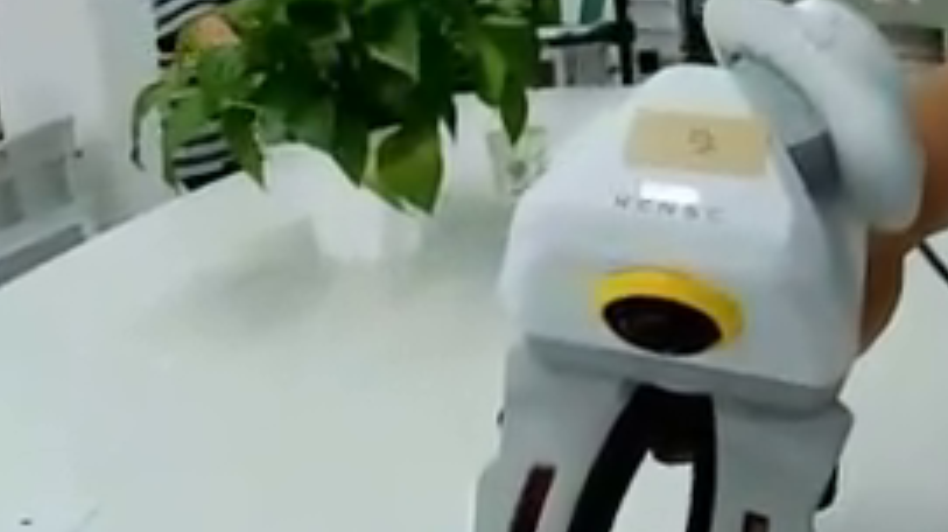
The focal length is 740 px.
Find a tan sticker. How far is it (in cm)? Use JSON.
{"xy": [722, 145], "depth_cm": 12.6}
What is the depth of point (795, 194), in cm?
12.3
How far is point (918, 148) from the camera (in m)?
0.127
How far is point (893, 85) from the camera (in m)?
0.125
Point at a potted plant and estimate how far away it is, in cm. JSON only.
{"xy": [348, 68], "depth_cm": 54.9}
